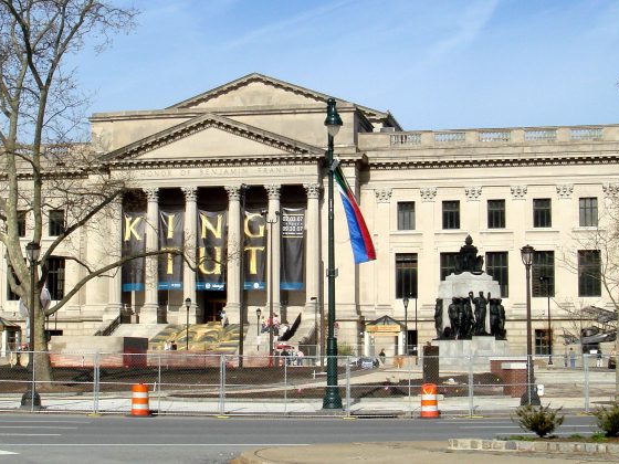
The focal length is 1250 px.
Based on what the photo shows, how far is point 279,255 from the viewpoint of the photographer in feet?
247

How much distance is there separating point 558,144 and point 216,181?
69.7 feet

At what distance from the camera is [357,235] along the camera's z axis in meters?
35.4

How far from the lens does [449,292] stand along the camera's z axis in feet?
164

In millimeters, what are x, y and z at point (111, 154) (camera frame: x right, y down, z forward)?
(-12112, -4758, 76296)

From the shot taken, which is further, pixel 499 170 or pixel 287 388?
pixel 499 170

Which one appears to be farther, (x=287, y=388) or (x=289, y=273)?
(x=289, y=273)

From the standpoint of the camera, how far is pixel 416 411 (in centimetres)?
3339

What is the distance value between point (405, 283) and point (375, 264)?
224 cm

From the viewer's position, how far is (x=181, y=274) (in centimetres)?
7684

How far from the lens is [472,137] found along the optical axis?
7927 centimetres

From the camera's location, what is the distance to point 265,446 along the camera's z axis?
20.1 m

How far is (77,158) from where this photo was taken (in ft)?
153

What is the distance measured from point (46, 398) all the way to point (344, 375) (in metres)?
14.8

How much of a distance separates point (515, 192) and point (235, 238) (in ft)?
58.2

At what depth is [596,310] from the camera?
70.3m

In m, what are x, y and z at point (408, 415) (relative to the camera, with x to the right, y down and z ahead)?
(2.55, 4.75, 32.41)

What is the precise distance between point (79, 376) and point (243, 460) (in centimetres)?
2994

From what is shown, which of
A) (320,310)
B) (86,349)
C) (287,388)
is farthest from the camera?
(320,310)

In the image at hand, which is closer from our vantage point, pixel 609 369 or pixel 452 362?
pixel 452 362

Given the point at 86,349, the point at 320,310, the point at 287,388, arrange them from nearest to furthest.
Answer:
1. the point at 287,388
2. the point at 86,349
3. the point at 320,310

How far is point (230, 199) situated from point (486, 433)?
2116 inches

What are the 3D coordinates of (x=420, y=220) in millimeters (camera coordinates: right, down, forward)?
(7005, -733, 79314)
